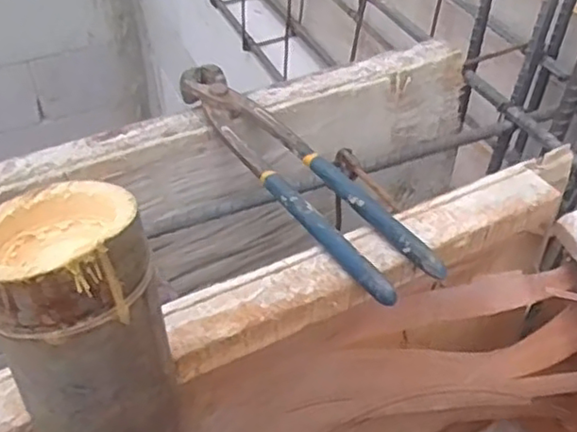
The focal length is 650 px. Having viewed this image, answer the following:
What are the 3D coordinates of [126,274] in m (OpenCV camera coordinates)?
(-0.051, 0.018, 0.206)

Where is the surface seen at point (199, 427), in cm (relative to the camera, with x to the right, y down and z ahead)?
(-5.1, 12.3, 38.7)

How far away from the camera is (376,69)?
1.589ft

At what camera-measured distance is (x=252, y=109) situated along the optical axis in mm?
422

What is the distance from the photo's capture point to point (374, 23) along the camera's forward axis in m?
0.832

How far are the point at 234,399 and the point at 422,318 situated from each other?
124mm

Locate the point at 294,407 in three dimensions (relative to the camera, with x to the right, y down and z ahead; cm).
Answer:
(0.4, 12.1, 41.6)

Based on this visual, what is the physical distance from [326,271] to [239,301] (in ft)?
0.156

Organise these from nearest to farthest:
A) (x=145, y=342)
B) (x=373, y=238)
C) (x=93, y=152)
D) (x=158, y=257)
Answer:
(x=145, y=342) → (x=373, y=238) → (x=93, y=152) → (x=158, y=257)

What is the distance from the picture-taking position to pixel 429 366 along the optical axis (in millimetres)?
406

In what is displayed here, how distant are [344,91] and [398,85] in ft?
0.149

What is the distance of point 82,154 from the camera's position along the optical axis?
0.412m

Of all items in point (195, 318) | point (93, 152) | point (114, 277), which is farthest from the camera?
point (93, 152)

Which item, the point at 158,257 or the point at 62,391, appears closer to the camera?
the point at 62,391

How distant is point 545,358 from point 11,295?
0.330 m

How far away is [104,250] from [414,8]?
2.089 ft

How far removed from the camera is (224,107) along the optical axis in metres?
0.427

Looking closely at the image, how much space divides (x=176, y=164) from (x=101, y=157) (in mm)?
48

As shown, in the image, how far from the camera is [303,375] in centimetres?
40.4

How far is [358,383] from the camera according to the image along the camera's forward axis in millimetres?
426

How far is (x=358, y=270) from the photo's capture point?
323 millimetres

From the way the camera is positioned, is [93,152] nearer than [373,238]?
No

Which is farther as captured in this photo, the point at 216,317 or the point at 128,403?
the point at 216,317
